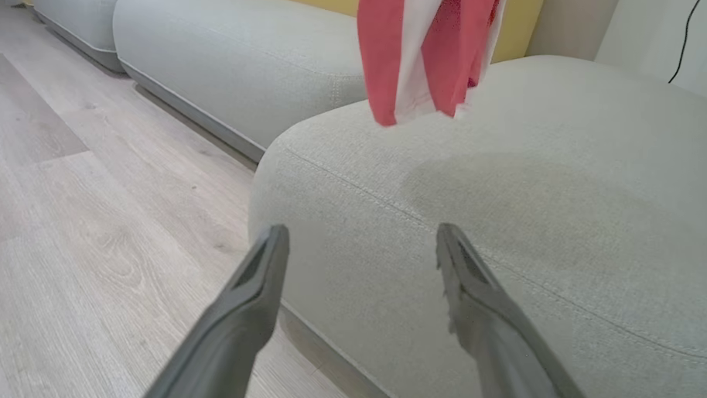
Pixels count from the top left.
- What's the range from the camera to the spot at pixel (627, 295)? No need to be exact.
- 299 mm or so.
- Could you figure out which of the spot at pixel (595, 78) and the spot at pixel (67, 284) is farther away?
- I'd go with the spot at pixel (595, 78).
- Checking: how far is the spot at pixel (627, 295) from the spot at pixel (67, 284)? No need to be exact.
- 834 mm or so.
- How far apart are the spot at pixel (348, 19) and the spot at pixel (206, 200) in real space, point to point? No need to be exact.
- I get 685 mm.
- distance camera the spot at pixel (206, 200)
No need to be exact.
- Estimated at 931 mm.
